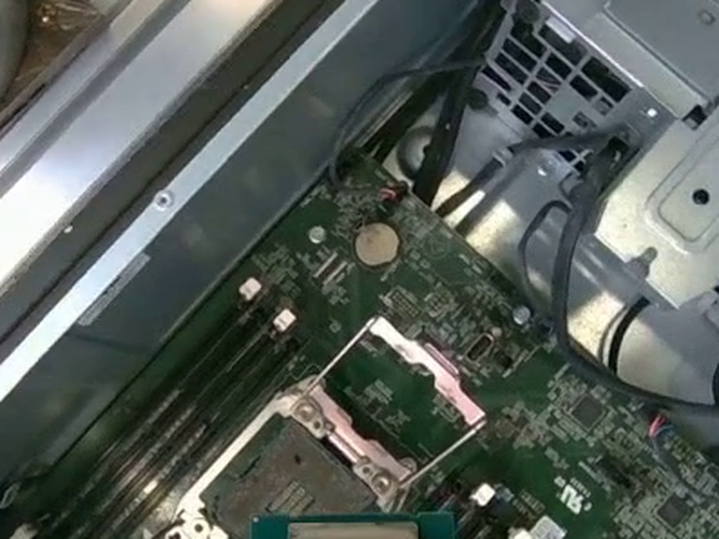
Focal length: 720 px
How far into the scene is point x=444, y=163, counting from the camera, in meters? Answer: Roughly 0.352 m from the viewpoint.
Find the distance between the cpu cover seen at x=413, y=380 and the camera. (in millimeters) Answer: The cpu cover seen at x=413, y=380 sits about 328 mm away.
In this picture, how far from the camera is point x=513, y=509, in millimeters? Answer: Depth: 316 mm.
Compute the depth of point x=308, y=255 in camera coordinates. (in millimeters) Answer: It's about 334 mm away.
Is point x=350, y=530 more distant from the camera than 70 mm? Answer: yes
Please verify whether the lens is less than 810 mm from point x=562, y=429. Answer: yes
